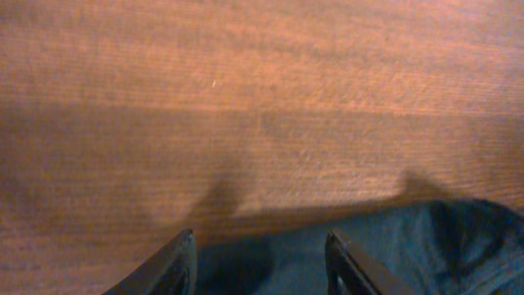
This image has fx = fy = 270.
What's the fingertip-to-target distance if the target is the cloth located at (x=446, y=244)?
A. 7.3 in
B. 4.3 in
B
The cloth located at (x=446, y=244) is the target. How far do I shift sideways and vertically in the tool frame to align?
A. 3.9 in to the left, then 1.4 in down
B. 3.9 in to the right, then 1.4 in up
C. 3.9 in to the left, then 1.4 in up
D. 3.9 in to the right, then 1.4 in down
D
